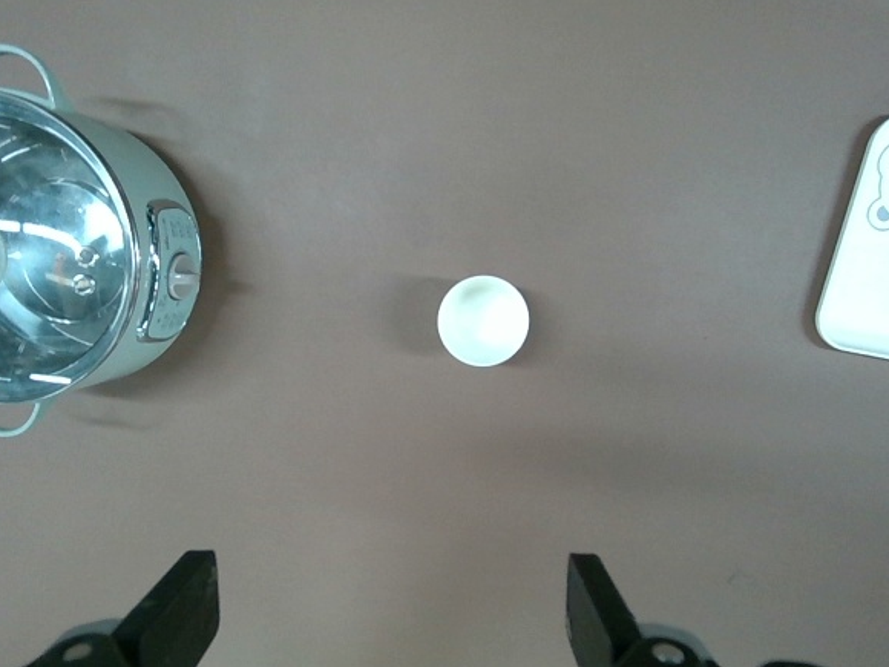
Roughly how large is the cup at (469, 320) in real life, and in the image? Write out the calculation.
Real span ~ 7.6 cm
Edges: (437, 320), (528, 320)
Apparent span = 528 - 437 = 91 px
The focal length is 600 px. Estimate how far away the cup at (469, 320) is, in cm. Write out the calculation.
Depth = focal length * real span / apparent span = 600 * 7.6 / 91 = 50.1 cm
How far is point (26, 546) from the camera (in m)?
0.643
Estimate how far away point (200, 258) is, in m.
0.532
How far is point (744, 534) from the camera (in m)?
0.610
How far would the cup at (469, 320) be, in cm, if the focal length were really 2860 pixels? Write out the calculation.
Depth = focal length * real span / apparent span = 2860 * 7.6 / 91 = 238.9 cm
